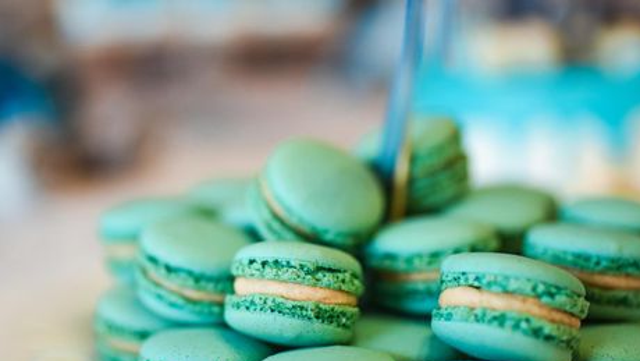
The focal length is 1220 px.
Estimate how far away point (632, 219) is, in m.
0.454
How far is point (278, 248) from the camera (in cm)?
38.8
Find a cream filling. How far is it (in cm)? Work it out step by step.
Location: (504, 304)
Endpoints: (441, 292), (579, 319)
Size in pixels = √((579 - 441)² + (319 - 292)²) = 141 px
Actual size ≈ 4.2 cm
Distance from the camera = focal length · actual size / size in pixels = 1220 · 4.2 / 141 = 36.3 cm
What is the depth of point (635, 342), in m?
0.390
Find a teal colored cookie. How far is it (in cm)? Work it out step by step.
Location: (509, 310)
Endpoints: (441, 293), (579, 325)
Size in pixels = √((579 - 441)² + (325 - 293)²) = 142 px
Actual size ≈ 4.2 cm
Distance from the camera = focal length · actual size / size in pixels = 1220 · 4.2 / 142 = 36.1 cm
